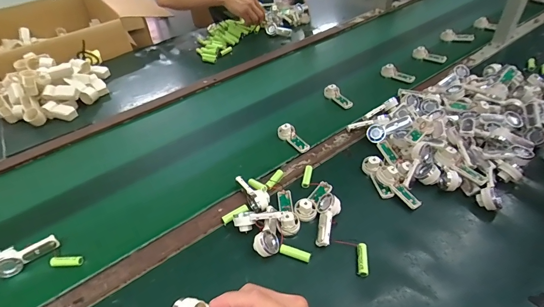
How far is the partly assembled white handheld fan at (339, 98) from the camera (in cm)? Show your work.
Edges: (326, 86), (348, 109)
Physical size: about 8.1 cm
Size in the image = sqrt((348 - 326)^2 + (109 - 86)^2) = 32 px
Focal length: about 320 px
Depth = focal length * physical size / size in the image = 320 * 8.1 / 32 = 81.0 cm
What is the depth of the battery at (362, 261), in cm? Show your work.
Edges: (362, 242), (363, 276)
Physical size: about 5.3 cm
Size in the image = sqrt((363 - 362)^2 + (276 - 242)^2) = 34 px
Depth = focal length * physical size / size in the image = 320 * 5.3 / 34 = 49.9 cm
